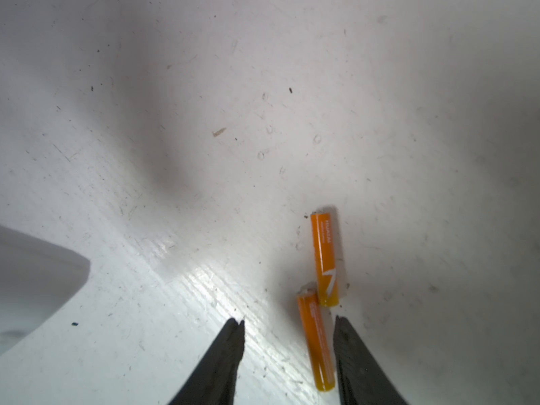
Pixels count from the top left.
Query: the depth at the spot at 414,267?
Result: 11.0 cm
Query: What is the distance between the camera and the spot at 329,15?
Result: 12.4 cm
Query: Find the distance between the spot at 361,187 and the camera.
Result: 11.7 cm
Query: From the camera, how far is the spot at 429,208?
Result: 10.9 cm
Query: please estimate depth for the spot at 368,24
Result: 12.0 cm
Query: Compute the depth of the spot at 484,154 in camera coordinates.
Result: 10.5 cm
